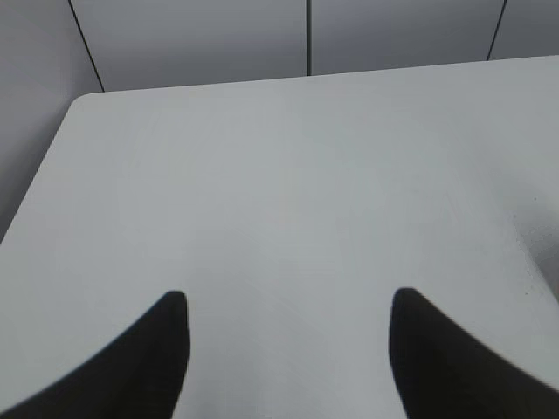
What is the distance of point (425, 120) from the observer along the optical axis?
0.556 meters

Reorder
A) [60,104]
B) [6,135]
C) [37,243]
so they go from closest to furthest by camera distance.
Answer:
[37,243] → [6,135] → [60,104]

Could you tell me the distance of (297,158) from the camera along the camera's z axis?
1.696ft

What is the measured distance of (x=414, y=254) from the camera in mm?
405

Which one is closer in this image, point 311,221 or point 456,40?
point 311,221

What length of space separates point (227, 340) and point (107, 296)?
0.122m

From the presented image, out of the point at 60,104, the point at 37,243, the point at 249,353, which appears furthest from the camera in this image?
the point at 60,104

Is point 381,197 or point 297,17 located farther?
point 297,17

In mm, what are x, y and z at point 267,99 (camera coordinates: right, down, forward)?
(-17, -138, 617)

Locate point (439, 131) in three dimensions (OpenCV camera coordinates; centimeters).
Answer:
(20.0, -8.0, 53.9)

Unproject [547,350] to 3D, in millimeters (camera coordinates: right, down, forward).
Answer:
(206, 119, 333)

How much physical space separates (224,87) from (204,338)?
16.01 inches

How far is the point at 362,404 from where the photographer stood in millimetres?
312

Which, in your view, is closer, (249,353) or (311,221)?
(249,353)

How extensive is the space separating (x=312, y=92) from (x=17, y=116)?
39.3 cm

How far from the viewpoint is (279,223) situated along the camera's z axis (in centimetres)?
44.1

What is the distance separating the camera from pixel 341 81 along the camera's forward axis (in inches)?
25.34

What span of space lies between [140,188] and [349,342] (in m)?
0.288

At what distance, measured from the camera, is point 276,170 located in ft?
1.646

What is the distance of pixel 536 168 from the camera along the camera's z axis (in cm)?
48.0

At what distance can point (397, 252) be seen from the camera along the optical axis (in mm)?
407

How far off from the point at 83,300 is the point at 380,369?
0.862 feet

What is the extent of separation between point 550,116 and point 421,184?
8.72 inches
